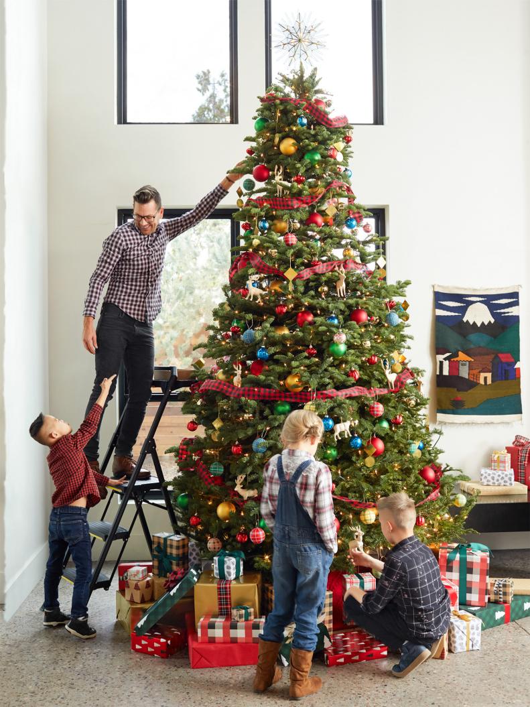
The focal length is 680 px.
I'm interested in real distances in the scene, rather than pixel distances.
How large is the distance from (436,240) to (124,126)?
2308mm

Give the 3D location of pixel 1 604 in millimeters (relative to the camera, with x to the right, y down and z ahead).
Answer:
(-1416, 1351, 3676)

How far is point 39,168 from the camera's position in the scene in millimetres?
4488

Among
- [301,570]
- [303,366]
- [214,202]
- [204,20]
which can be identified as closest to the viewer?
[301,570]

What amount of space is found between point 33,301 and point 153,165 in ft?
4.12

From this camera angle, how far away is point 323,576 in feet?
8.95

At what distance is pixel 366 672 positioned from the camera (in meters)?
2.98

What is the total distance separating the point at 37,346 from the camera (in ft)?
14.3

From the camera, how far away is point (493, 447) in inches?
192

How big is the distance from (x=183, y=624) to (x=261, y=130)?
2.57 m

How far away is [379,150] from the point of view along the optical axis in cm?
481

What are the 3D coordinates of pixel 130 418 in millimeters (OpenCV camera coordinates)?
(-770, 374, 3930)

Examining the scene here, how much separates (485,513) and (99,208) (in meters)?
3.27

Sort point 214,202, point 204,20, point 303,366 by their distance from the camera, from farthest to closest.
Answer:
point 204,20
point 214,202
point 303,366

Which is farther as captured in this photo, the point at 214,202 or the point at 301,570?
the point at 214,202

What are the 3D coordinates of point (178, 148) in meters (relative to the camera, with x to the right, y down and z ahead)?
(-0.60, -1.41, 4.71)

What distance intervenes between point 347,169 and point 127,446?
78.2 inches

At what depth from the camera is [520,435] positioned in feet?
16.0

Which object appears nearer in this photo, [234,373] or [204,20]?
[234,373]

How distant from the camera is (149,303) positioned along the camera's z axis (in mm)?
3969

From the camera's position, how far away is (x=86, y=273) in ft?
15.3

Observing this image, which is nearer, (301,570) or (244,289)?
(301,570)

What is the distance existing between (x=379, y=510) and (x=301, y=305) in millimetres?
1106
